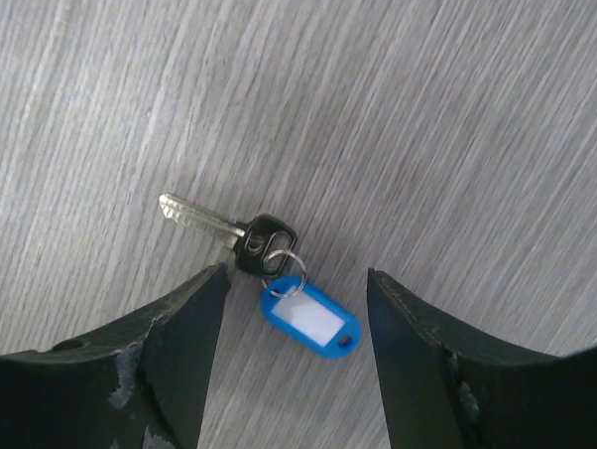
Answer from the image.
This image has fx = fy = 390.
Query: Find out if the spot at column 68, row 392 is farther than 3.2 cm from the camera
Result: Yes
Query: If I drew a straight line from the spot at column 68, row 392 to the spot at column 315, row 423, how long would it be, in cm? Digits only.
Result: 14.8
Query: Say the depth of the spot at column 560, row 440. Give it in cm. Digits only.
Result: 4.3
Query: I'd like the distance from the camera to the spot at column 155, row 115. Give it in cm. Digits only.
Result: 13.3
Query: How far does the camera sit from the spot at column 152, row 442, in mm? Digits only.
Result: 79
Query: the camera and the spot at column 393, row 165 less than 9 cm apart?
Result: No
